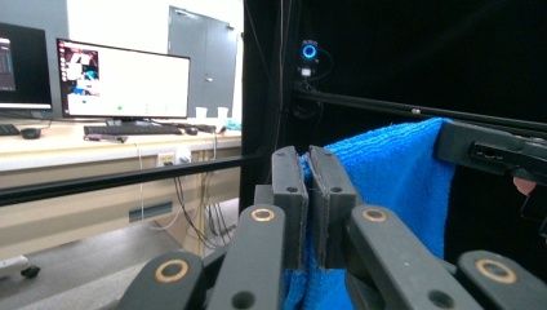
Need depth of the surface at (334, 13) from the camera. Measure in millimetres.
1210 millimetres

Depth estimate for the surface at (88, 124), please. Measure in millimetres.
1401 millimetres

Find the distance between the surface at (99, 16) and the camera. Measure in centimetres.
283.3 centimetres

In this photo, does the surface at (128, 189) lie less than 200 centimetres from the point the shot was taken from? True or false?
True

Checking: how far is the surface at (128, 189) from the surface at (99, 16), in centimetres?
247.4 centimetres

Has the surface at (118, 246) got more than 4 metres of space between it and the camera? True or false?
False

